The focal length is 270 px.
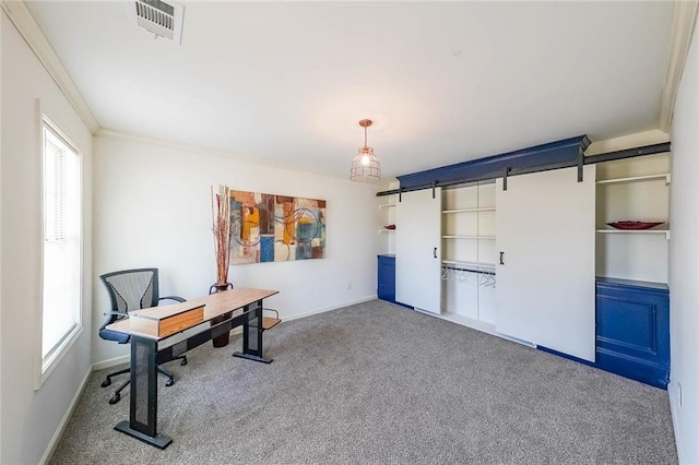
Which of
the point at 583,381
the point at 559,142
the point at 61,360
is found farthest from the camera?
the point at 559,142

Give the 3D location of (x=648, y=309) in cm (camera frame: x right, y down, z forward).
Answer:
(272, 70, 246)

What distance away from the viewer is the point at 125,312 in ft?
8.00

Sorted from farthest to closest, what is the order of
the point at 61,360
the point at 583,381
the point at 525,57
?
the point at 583,381, the point at 61,360, the point at 525,57

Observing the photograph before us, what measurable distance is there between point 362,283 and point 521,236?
278cm

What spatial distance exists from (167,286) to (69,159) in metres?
1.50

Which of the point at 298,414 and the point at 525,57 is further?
the point at 298,414

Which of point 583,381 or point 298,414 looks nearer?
point 298,414

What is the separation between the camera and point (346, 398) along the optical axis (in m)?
2.21

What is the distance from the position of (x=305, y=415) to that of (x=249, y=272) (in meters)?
2.14

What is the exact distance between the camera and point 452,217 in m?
4.48

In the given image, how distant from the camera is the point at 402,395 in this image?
2.26 meters

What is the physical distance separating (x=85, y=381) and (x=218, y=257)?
1.54 metres

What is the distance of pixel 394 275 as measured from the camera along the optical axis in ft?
16.4

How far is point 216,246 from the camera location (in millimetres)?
3283

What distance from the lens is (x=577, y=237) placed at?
285 centimetres

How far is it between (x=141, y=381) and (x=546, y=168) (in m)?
4.22

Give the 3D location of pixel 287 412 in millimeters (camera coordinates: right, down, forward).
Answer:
(-469, 1365, 2055)

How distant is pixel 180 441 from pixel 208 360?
1.15 metres

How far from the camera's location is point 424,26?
4.39 feet

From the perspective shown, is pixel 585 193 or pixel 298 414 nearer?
pixel 298 414

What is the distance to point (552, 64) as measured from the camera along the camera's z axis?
1.64 meters

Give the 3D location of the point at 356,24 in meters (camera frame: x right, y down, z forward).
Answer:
(0.03, -1.02, 1.32)
